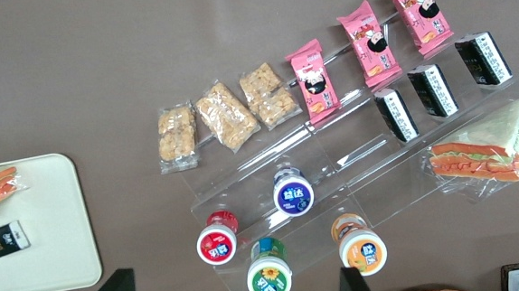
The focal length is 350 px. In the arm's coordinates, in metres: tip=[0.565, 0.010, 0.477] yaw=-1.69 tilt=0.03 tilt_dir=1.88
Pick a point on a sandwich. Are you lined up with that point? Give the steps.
Sandwich: pixel (496, 146)
Spot straight below the gripper: (266, 143)
Error right in the image ≈ 0.265 m
Error up in the image ≈ 0.020 m
Image right, in the arm's axes = (cos(yaw), sin(yaw)) = (cos(-1.69), sin(-1.69)) = (-0.119, -0.993)
Image up, in the arm's axes = (-sin(yaw), cos(yaw)) = (0.993, -0.119)
Move = error right × image right + error up × image up = 0.265 × (-0.119, -0.993) + 0.020 × (0.993, -0.119) = (-0.012, -0.266) m
New position = tip + move = (0.565, 0.010) + (-0.012, -0.266) = (0.553, -0.256) m
Length of the move = √((-0.012)² + (-0.266)²) = 0.266 m
Lined up (within 0.02 m)? 0.266 ≥ 0.02, so no
